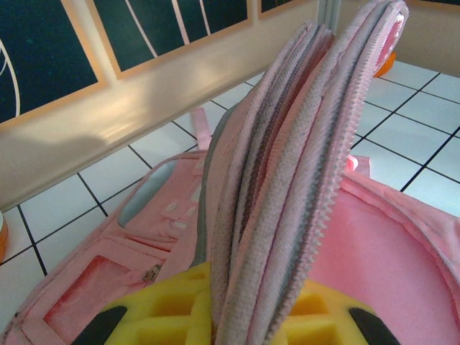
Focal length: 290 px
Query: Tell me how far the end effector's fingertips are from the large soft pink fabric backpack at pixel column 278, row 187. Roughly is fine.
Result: Roughly 0.05 metres.
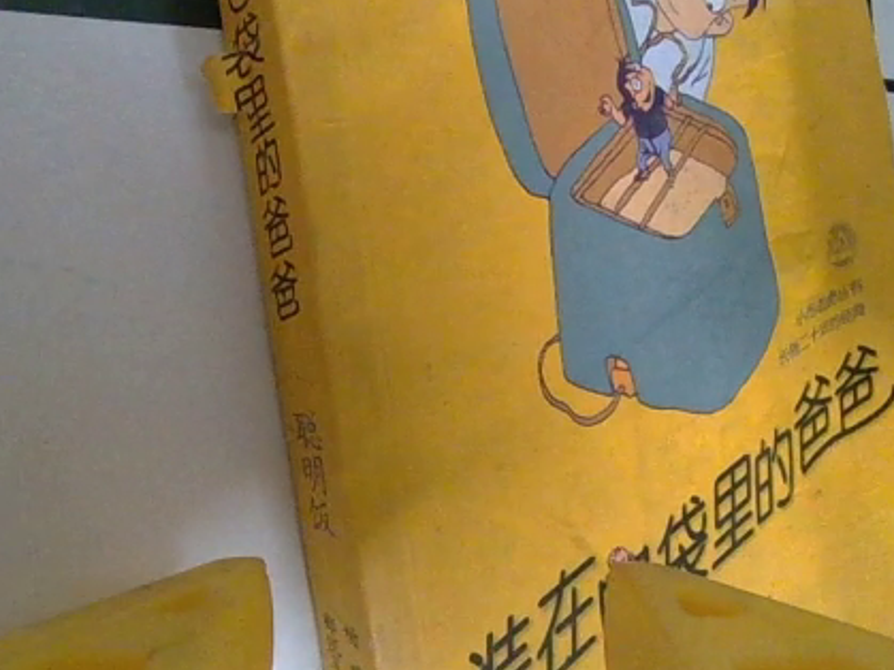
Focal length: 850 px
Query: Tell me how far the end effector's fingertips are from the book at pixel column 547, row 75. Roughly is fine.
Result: Roughly 0.07 metres.
